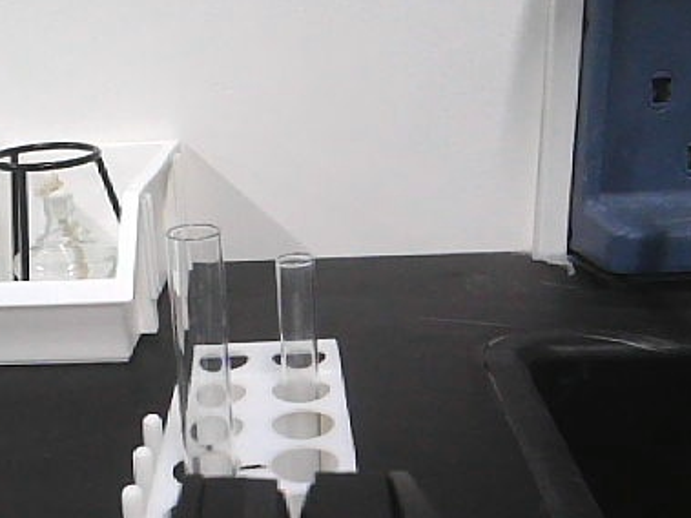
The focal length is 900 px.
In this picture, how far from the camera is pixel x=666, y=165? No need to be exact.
77 cm.
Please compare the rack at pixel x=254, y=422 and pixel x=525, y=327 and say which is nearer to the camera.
The rack at pixel x=254, y=422.
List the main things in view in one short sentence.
There are two test tubes in a white rack, a white tray holding a black metal stand and a clear bottle, a black countertop with a sink, and a blue object.
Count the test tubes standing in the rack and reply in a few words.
Two test tubes
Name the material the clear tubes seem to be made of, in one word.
Glass
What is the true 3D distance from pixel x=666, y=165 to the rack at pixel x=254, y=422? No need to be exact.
54 cm.
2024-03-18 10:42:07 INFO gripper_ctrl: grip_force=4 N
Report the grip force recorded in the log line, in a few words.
4 N
